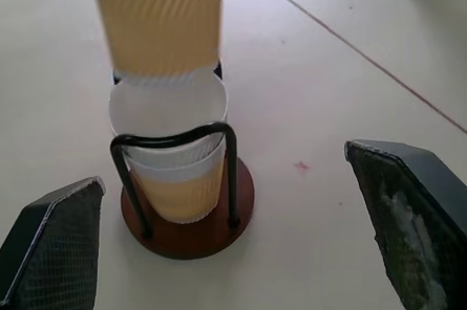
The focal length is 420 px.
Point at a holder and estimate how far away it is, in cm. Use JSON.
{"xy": [197, 240], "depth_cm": 28.8}
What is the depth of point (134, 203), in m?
0.26
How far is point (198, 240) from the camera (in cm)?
28.8
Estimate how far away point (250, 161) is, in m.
0.34
